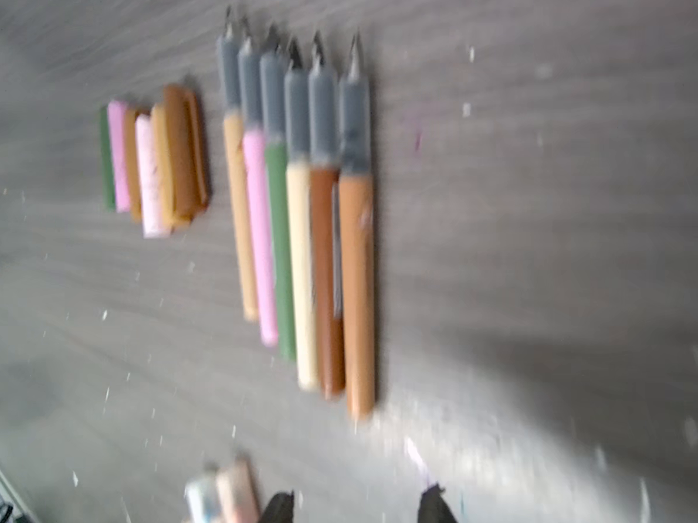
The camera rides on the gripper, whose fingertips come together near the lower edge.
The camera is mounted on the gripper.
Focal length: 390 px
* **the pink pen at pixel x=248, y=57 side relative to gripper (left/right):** Left.
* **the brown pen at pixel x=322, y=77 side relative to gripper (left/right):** Left.
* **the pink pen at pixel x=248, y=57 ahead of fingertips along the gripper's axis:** 11.8 centimeters.
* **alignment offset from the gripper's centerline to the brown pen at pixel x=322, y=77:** 1.1 centimeters left, 8.7 centimeters up.
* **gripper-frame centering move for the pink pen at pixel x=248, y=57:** 4.2 centimeters left, 9.3 centimeters up.
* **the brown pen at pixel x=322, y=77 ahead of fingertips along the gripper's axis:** 9.2 centimeters.
